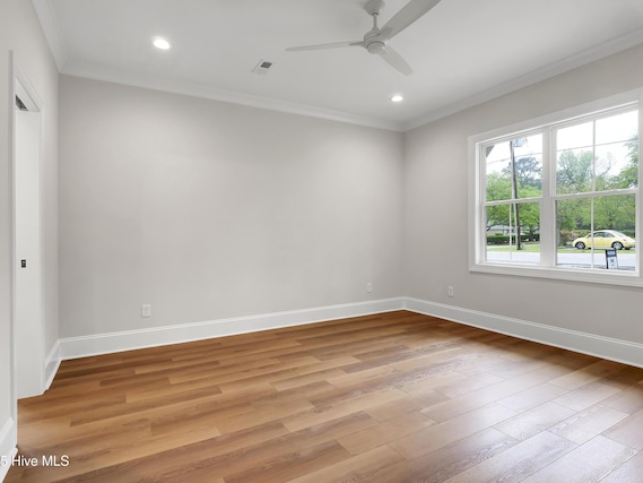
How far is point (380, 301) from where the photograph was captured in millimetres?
5216

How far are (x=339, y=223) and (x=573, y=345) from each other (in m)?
2.94

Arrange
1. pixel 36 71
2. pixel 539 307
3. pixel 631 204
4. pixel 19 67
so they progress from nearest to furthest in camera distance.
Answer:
pixel 19 67 → pixel 36 71 → pixel 631 204 → pixel 539 307

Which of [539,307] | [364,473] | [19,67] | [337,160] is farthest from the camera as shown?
[337,160]

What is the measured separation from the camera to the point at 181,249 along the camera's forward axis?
3.88 metres

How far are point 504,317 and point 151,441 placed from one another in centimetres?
370

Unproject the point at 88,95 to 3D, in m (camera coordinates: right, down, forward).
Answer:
(-2.25, -1.41, 3.49)

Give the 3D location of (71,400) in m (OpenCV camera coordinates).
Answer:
(-1.73, 1.10, 2.49)

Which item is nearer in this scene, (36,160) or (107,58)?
(36,160)

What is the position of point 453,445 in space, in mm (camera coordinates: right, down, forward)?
(714, 1098, 1908)

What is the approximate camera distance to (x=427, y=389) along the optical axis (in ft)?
8.57

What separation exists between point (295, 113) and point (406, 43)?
5.96 ft

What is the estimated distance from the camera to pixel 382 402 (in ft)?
7.97

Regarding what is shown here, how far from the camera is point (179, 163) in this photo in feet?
12.7

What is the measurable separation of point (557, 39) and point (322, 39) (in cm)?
202

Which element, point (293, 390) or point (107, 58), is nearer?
point (293, 390)

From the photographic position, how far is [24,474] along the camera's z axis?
1.72 metres

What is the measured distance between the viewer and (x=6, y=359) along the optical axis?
180 centimetres

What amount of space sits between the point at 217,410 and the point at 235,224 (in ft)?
7.45

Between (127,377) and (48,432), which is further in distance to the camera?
(127,377)

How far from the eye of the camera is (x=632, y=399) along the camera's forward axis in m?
2.38

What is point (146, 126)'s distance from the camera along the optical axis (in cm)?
373

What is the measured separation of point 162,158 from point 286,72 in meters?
1.59
